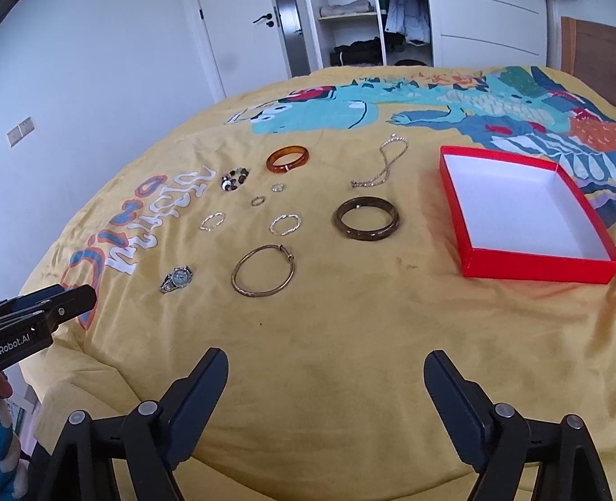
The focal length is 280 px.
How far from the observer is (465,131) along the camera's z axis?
436 mm

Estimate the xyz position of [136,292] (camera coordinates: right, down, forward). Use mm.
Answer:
(-213, 47, 293)

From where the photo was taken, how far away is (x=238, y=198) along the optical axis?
0.41 metres

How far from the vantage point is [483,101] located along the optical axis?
574mm

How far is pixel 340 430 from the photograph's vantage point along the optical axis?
15.9 cm

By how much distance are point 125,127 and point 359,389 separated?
1.97 meters

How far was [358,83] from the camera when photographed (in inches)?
31.81

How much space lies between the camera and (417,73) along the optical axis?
2.989ft

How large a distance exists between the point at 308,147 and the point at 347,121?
14.7cm

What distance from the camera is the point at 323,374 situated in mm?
192

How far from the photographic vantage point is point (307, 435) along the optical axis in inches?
6.31

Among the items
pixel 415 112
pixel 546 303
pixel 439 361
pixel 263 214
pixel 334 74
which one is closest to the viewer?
pixel 439 361

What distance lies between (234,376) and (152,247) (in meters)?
0.25

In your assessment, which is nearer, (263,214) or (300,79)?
(263,214)

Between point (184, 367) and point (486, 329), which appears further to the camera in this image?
point (184, 367)

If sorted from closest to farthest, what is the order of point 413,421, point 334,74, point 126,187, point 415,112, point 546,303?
point 413,421, point 546,303, point 415,112, point 126,187, point 334,74

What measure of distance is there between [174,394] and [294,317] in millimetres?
167

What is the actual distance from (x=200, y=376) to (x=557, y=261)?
28.2 cm

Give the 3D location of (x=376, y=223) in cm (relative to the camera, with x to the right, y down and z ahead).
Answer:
(7.6, -3.1, 30.3)

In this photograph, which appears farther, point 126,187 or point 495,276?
point 126,187

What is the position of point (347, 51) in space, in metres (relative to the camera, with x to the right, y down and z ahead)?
(0.218, -1.270, 1.411)

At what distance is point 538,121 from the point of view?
0.47 m

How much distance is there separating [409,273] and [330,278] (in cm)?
7.5
